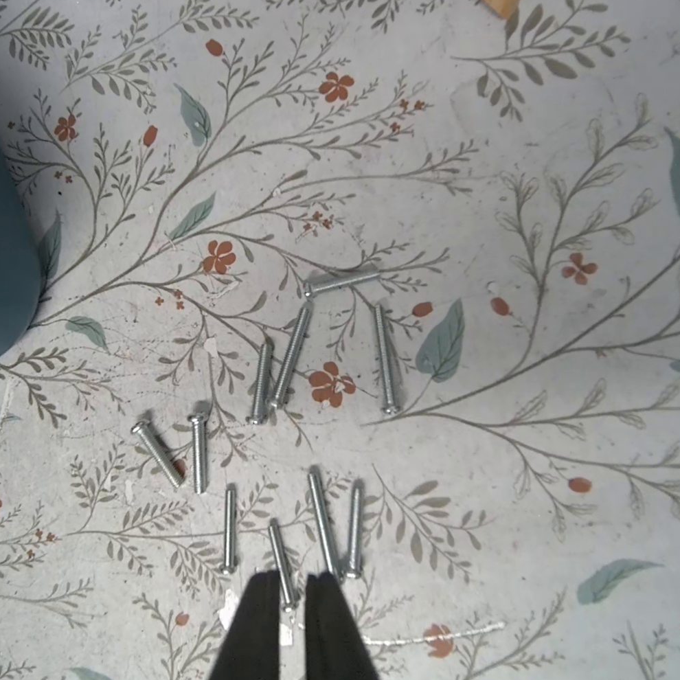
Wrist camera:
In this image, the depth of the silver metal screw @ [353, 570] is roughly 190 mm.
